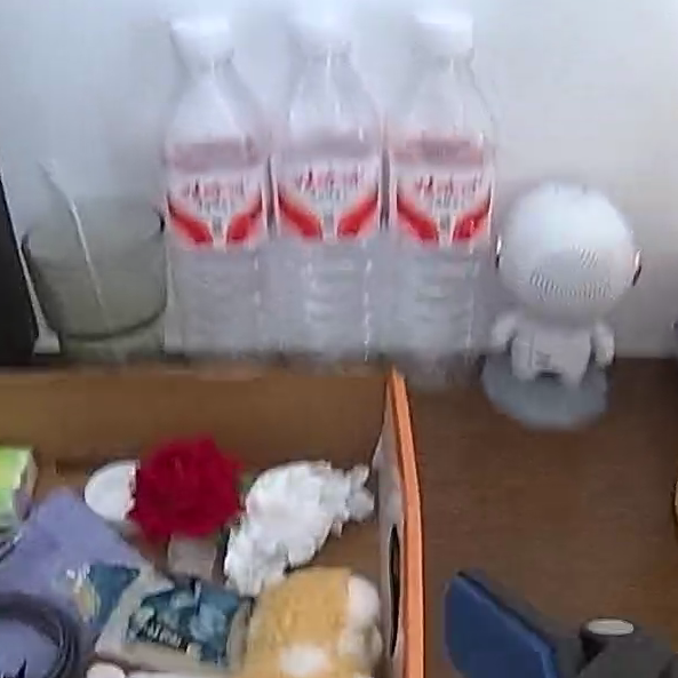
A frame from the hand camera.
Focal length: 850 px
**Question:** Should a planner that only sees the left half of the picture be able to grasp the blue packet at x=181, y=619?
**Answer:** yes

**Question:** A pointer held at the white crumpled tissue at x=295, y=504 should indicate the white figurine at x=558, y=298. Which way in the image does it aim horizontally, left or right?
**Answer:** right

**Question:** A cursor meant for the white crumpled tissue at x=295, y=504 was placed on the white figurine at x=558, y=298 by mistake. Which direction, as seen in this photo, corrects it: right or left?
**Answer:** left

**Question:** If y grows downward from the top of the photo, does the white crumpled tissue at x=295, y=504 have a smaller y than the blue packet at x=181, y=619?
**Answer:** yes

